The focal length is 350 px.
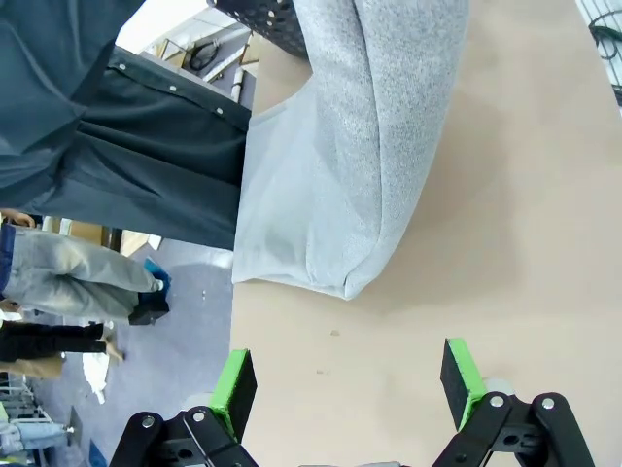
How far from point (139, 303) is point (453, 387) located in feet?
6.96

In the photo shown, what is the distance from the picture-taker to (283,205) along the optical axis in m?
0.52

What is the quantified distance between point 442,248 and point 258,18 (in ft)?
1.29

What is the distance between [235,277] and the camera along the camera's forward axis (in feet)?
1.79

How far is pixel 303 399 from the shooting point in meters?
0.45

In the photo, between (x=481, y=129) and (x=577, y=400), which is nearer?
(x=577, y=400)

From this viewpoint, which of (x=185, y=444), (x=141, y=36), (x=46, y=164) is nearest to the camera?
(x=185, y=444)

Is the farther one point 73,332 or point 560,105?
point 73,332

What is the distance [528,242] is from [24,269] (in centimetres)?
189.1

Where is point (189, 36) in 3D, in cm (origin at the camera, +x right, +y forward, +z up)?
(-79.0, 193.6, 131.2)

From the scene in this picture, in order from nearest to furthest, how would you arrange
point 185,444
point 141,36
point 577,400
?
point 185,444, point 577,400, point 141,36

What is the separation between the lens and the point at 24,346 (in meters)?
1.49

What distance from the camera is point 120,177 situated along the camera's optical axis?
442mm

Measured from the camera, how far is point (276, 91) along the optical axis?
22.67 inches

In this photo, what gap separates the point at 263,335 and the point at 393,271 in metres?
0.21

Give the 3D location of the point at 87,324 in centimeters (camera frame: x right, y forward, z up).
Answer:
(-167.3, 222.1, -65.1)

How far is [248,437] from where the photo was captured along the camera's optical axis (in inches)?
19.02

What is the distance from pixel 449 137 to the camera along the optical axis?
0.41m

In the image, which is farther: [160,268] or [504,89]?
[160,268]

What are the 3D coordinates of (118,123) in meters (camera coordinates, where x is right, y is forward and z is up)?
(-0.280, 0.441, 0.167)

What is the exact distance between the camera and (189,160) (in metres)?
0.53

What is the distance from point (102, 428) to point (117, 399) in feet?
1.42

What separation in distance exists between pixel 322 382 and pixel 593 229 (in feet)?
1.28
